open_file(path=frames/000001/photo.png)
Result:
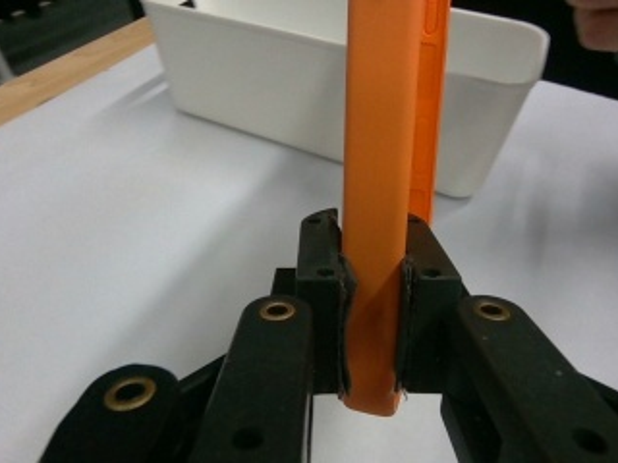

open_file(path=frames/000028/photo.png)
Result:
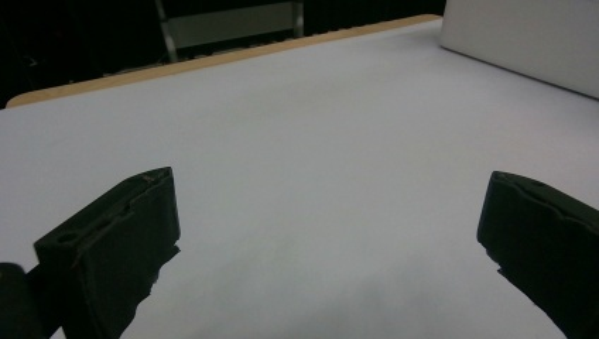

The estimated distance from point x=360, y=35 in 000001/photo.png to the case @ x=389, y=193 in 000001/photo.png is 0.029 m.
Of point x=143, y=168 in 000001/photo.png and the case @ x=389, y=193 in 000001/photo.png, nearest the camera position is the case @ x=389, y=193 in 000001/photo.png.
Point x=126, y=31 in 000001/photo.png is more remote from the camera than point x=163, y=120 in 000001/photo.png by 0.158 m.
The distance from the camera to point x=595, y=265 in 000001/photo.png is 0.263 m.
